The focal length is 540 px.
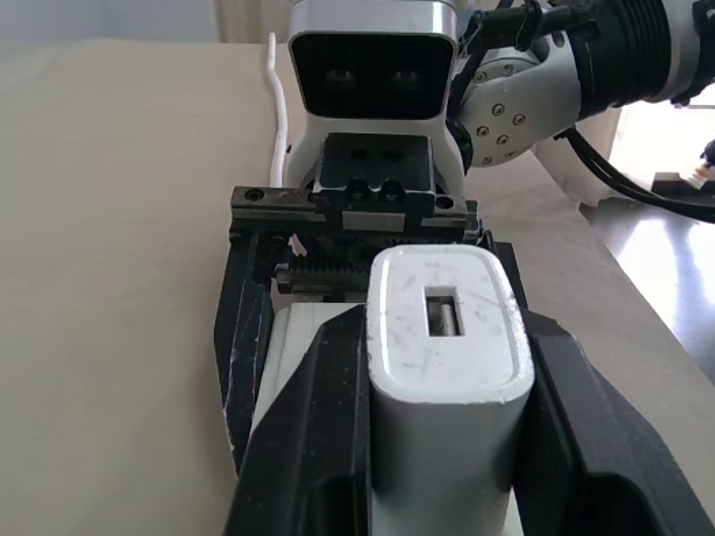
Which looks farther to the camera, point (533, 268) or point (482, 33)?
point (533, 268)

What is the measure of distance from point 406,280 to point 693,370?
5.89 inches

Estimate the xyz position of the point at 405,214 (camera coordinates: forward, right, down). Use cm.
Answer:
(15.6, 1.4, -1.5)

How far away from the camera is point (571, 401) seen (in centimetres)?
6.6

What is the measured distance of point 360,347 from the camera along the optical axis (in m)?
0.08

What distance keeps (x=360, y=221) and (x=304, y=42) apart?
0.05 m

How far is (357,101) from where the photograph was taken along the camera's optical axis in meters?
0.15

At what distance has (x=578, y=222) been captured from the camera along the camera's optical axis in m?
0.27

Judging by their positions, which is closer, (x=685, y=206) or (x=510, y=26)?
(x=510, y=26)

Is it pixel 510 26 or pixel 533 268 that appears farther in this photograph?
pixel 533 268

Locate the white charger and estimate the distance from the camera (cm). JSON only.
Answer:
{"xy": [443, 403], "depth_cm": 6.6}

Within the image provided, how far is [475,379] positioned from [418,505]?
24 mm

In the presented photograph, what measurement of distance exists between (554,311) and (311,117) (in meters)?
0.12

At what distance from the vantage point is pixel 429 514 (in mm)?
79

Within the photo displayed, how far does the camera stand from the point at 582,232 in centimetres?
26.3

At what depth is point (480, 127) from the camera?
0.24m

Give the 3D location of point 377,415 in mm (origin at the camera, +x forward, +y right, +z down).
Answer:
(71, 3, 19)

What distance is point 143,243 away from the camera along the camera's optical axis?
253 mm
